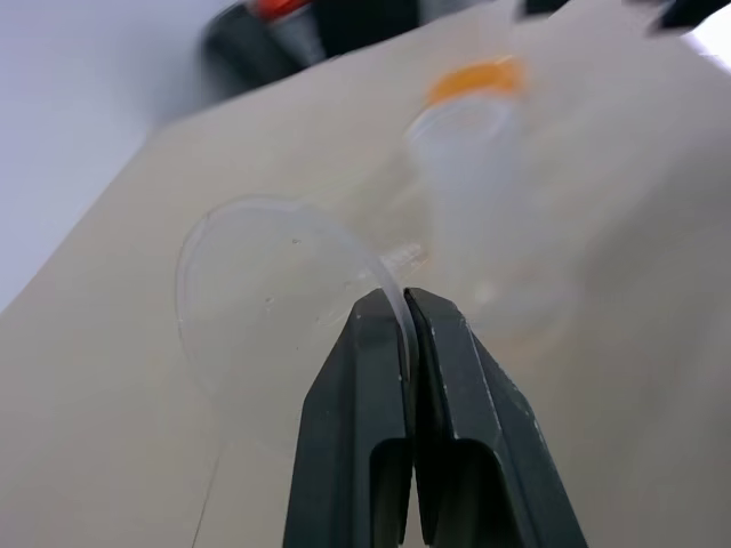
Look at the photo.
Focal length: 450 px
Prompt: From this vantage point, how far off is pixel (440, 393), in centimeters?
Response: 6.3 centimeters

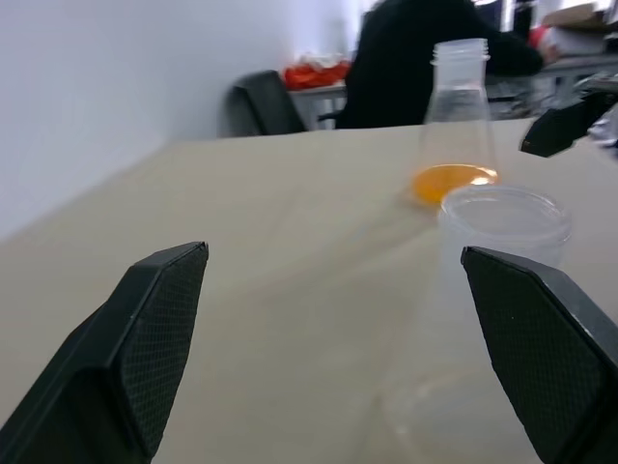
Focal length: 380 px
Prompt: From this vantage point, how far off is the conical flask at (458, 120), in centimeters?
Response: 35.7 centimeters

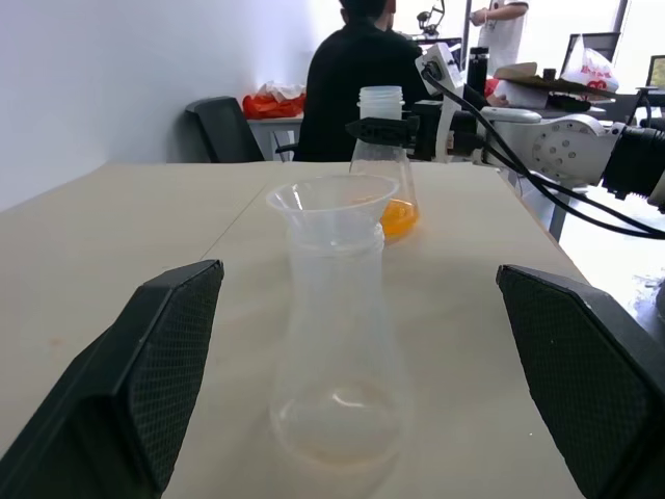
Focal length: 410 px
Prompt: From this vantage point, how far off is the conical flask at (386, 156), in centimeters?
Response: 39.9 centimeters

